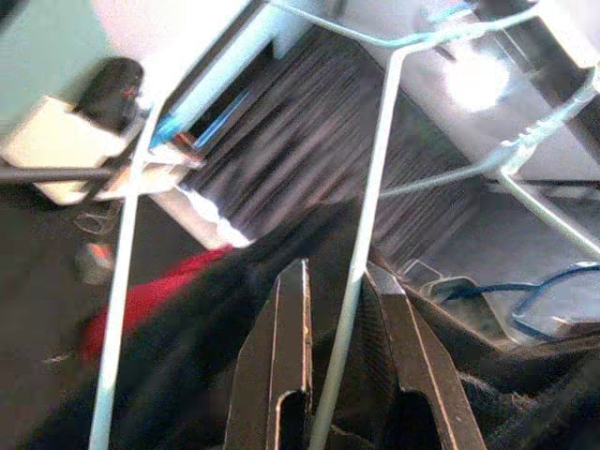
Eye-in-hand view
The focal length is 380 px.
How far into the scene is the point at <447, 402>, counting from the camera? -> Roughly 6.3 centimeters from the viewpoint.
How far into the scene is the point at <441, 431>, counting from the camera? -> Roughly 6.1 centimeters from the viewpoint.
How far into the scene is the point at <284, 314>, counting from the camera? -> Roughly 8.0 centimeters from the viewpoint.
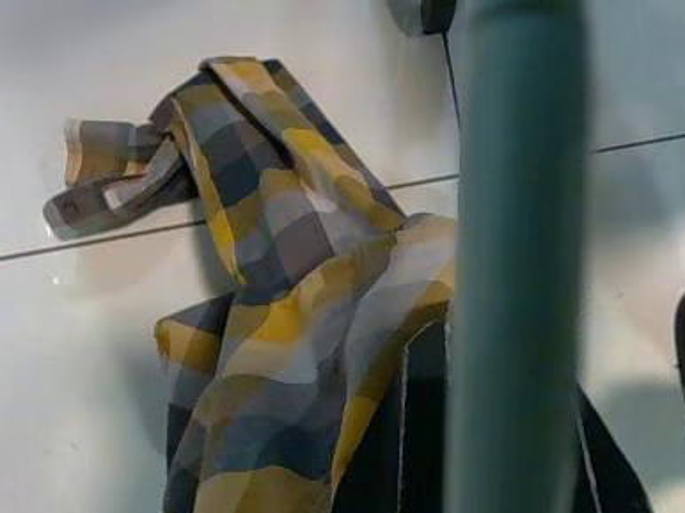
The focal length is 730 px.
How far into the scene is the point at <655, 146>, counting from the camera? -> Roughly 65.2 centimeters from the viewpoint.
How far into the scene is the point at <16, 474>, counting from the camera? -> Roughly 71.2 centimeters from the viewpoint.
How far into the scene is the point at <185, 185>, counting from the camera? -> Roughly 67.3 centimeters from the viewpoint.
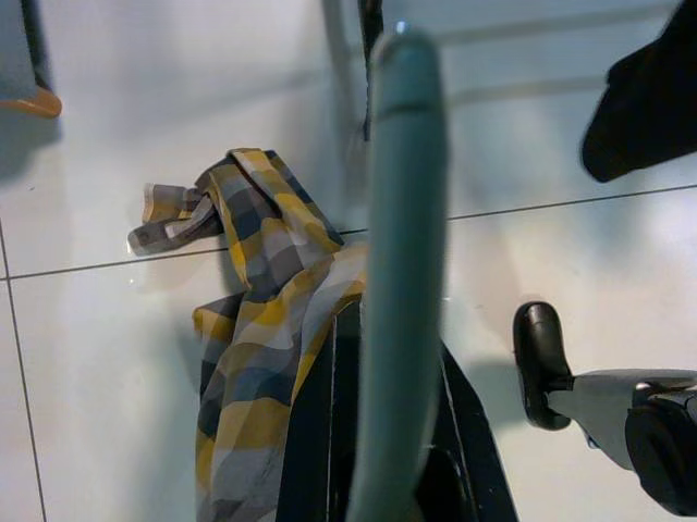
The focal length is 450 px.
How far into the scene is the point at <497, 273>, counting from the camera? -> Roughly 68.4 centimeters from the viewpoint.
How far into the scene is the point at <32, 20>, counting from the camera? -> Roughly 66.4 centimeters from the viewpoint.
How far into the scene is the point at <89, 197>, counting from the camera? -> Roughly 66.7 centimeters from the viewpoint.
